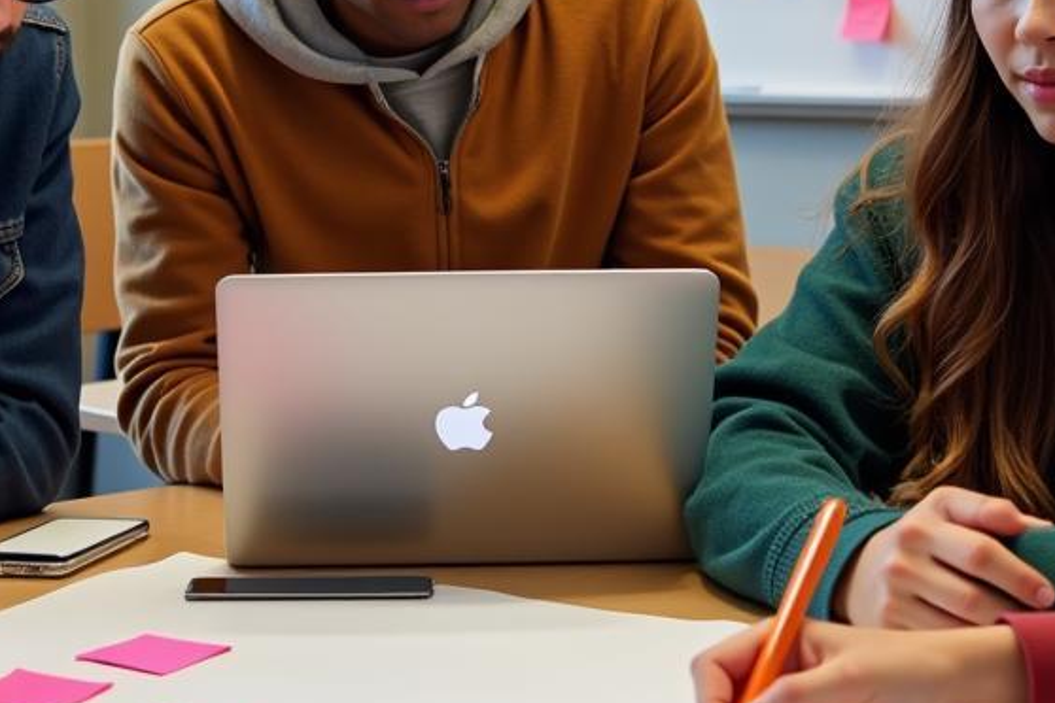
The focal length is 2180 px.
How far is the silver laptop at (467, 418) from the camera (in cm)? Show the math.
Edges: (217, 418), (711, 412)
Real size ≈ 33.5 cm
Size in the image = √((711 − 217)² + (418 − 412)²) = 494 px
Distance = focal length × real size ÷ size in the image = 2180 × 33.5 ÷ 494 = 147.8 cm
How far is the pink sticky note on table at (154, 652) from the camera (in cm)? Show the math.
Edges: (77, 657), (230, 648)
Real size ≈ 9.0 cm
Size in the image = √((230 − 77)² + (657 − 648)²) = 153 px
Distance = focal length × real size ÷ size in the image = 2180 × 9.0 ÷ 153 = 128.2 cm
